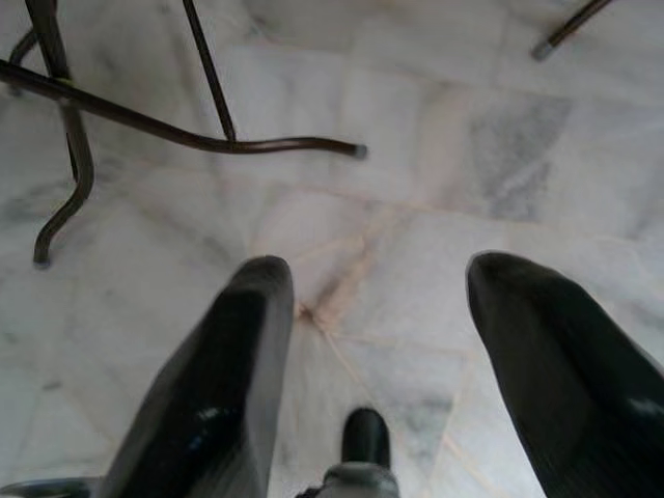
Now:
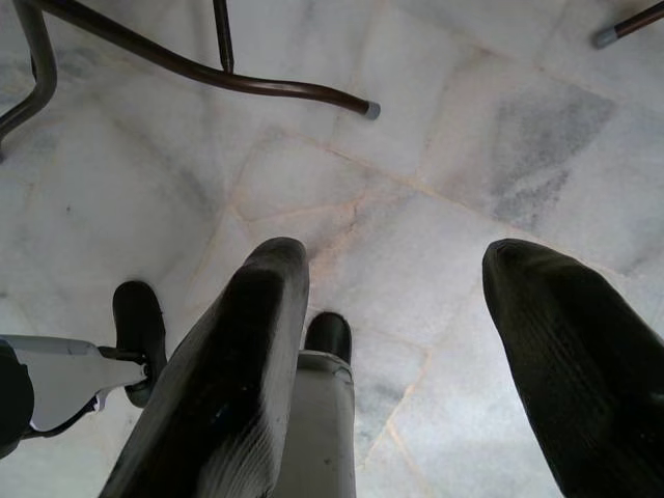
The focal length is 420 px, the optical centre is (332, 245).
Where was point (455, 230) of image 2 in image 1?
[461, 236]
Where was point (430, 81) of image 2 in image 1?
[404, 118]
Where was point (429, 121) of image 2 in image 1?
[412, 150]
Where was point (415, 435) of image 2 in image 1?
[474, 443]
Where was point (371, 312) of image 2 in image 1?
[401, 328]
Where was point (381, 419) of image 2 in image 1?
[436, 434]
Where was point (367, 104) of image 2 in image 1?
[355, 146]
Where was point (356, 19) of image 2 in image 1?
[331, 84]
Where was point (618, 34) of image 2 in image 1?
[553, 44]
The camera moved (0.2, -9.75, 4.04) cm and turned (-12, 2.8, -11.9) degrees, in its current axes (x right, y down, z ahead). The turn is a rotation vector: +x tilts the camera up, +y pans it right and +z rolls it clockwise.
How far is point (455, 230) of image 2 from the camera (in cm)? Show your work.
Same point in image 1: (461, 236)
Lens distortion: small
Without the rotation = (461, 236) rotated by (12, -2.8, 11.9) degrees = (450, 173)
Disparity in y = 173 - 230 = -57 px
Pixels from centre = 173 - 245 = -72 px
Depth = (focal length * move down - pixels from centre * move ahead) / disparity = (420 * (-9.75) - (-72) * 4.04) / (-57) = (-4095 - (-290.88)) / (-57) = -3804.12 / (-57) = 66.7 cm
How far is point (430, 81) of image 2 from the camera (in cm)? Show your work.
Same point in image 1: (404, 118)
Lens distortion: small
Without the rotation = (404, 118) rotated by (12, -2.8, 11.9) degrees = (424, 34)
Disparity in y = 34 - 81 = -47 px
Pixels from centre = 34 - 245 = -211 px
Depth = (focal length * move down - pixels from centre * move ahead) / disparity = (420 * (-9.75) - (-211) * 4.04) / (-47) = (-4095 - (-852.44)) / (-47) = -3242.56 / (-47) = 69.0 cm
